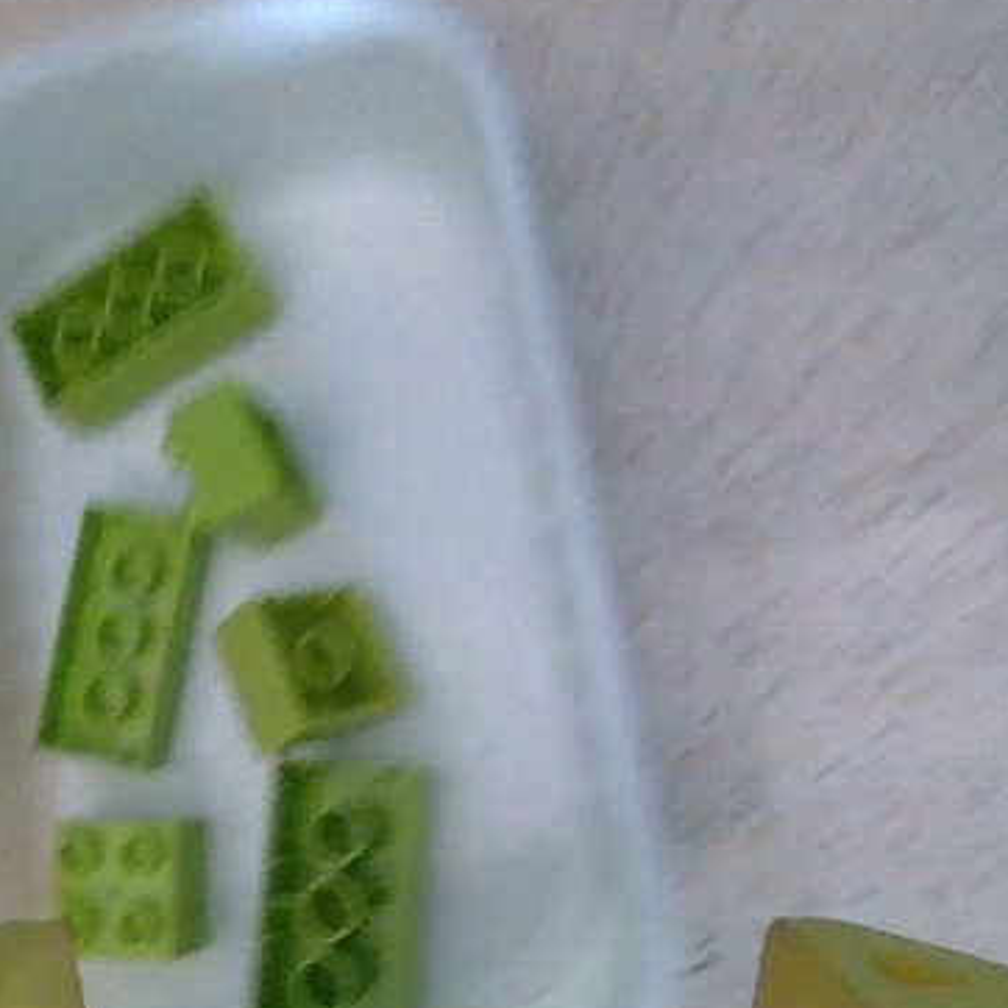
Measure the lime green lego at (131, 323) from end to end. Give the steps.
Physical size ≈ 6.4 cm
Opposite edges: (40, 385), (244, 249)
Size in the image = √((244 - 40)² + (385 - 249)²) = 245 px
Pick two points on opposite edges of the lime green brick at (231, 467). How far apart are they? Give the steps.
Physical size ≈ 4.1 cm
Opposite edges: (193, 395), (273, 545)
Size in the image = √((273 - 193)² + (545 - 395)²) = 170 px
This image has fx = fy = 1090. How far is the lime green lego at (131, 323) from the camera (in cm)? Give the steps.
Distance = focal length · physical size / size in the image = 1090 · 6.4 / 245 = 28.5 cm
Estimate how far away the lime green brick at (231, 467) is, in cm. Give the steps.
Distance = focal length · physical size / size in the image = 1090 · 4.1 / 170 = 26.3 cm
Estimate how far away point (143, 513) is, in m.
0.272
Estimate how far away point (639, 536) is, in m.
0.256
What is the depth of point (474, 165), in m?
0.252
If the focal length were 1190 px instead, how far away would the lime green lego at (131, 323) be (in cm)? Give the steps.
Distance = focal length · physical size / size in the image = 1190 · 6.4 / 245 = 31.1 cm
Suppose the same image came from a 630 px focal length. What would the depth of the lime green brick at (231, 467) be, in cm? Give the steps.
Distance = focal length · physical size / size in the image = 630 · 4.1 / 170 = 15.2 cm
